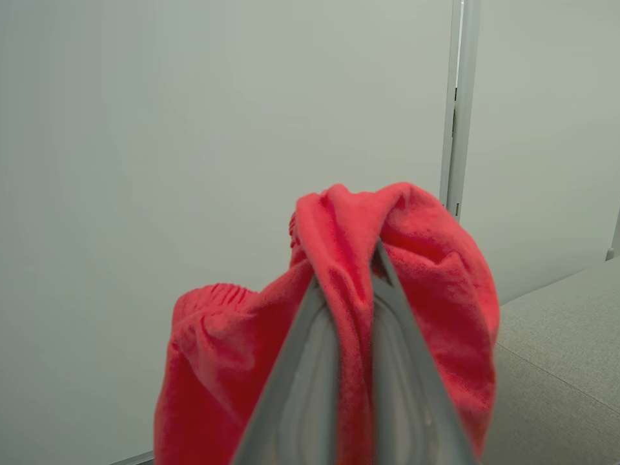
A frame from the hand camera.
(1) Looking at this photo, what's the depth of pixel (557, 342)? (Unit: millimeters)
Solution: Its depth is about 456 mm.
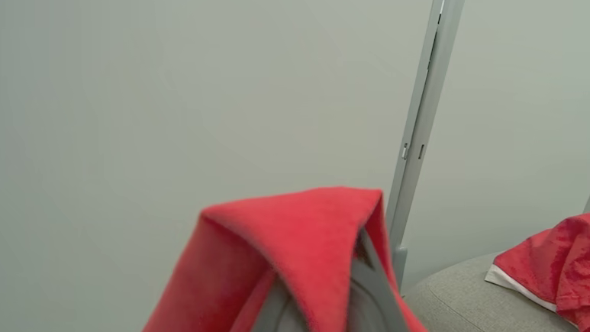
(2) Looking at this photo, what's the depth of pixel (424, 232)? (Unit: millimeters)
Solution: Its depth is about 932 mm.
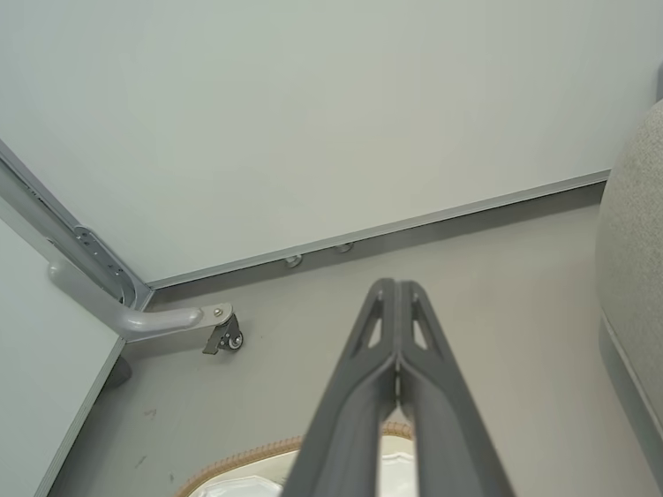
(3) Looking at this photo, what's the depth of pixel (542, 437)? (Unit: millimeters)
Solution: Its depth is about 465 mm.
